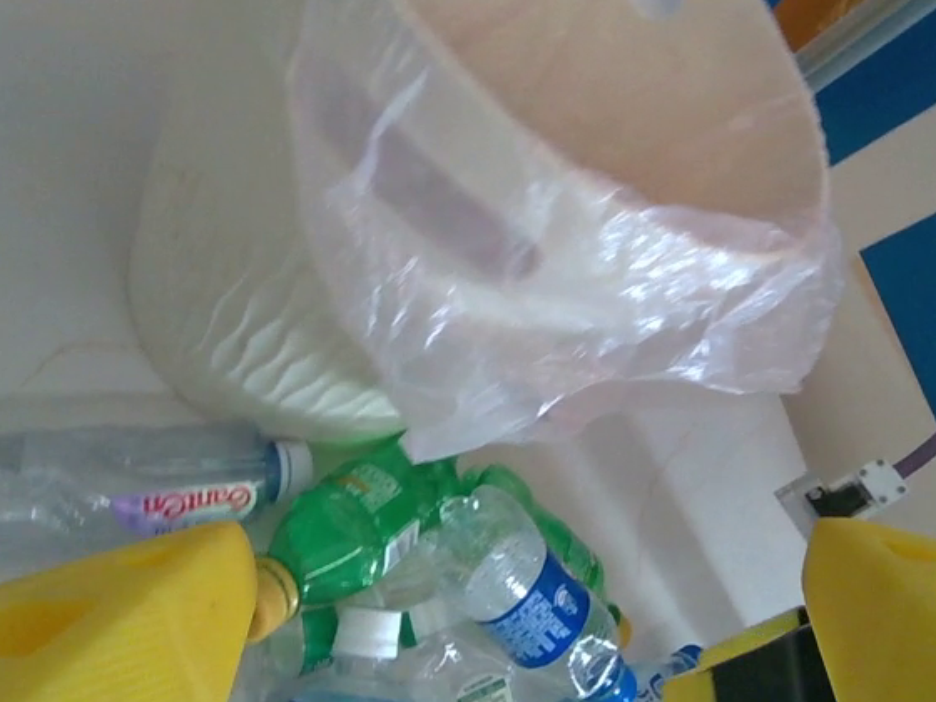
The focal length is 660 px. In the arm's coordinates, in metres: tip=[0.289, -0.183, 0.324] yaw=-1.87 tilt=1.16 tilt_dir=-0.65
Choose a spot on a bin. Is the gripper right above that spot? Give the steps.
Bin: pixel (233, 311)
Where the gripper would land: (114, 685)
Offset right in the image ≈ -0.016 m, ignoring height (the point only appears right of the landing spot because of the viewpoint)
Offset up in the image ≈ 0.133 m
Image right, in the arm's axes = (cos(yaw), sin(yaw)) = (cos(-1.87), sin(-1.87)) = (-0.295, -0.956)
Image up, in the arm's axes = (-sin(yaw), cos(yaw)) = (0.956, -0.295)
Move = offset right * image right + offset up * image up = -0.016 * (-0.295, -0.956) + 0.133 * (0.956, -0.295) = (0.132, -0.024) m
Goal = tip + move = (0.289, -0.183) + (0.132, -0.024) = (0.421, -0.207) m
Length of the move = sqrt(0.132^2 + (-0.024)^2) = 0.134 m
Lined up (within 0.02 m)? 0.134 >= 0.02, so no
